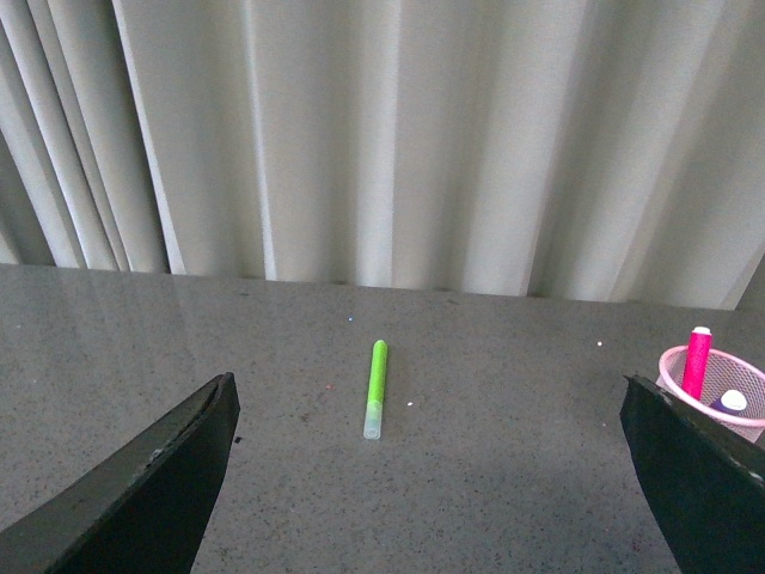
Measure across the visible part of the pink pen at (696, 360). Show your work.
Physical span ~ 5.9 cm
Endpoints: (690, 394), (703, 326)
Apparent span = sqrt((703 - 690)**2 + (394 - 326)**2) = 69 px
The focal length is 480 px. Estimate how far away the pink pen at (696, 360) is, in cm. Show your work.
Depth = focal length * physical span / apparent span = 480 * 5.9 / 69 = 41.0 cm
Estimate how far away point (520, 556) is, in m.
0.35
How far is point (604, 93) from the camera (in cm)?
55.5
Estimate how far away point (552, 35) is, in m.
0.50
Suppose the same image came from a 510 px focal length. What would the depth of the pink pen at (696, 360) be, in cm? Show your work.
Depth = focal length * physical span / apparent span = 510 * 5.9 / 69 = 43.6 cm
